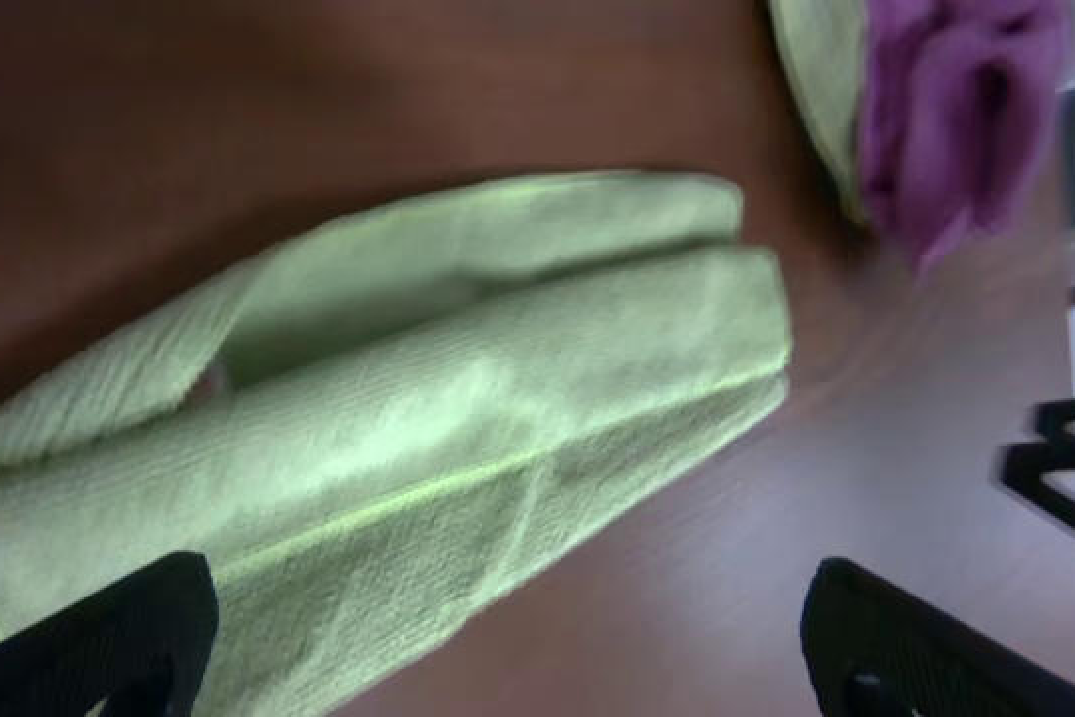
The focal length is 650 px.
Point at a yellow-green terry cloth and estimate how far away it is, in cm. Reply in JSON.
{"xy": [500, 349], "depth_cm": 20.5}
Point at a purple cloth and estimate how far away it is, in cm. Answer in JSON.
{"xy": [968, 56], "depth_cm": 29.3}
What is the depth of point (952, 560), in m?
0.49
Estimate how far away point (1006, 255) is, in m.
0.56
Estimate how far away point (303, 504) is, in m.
0.17
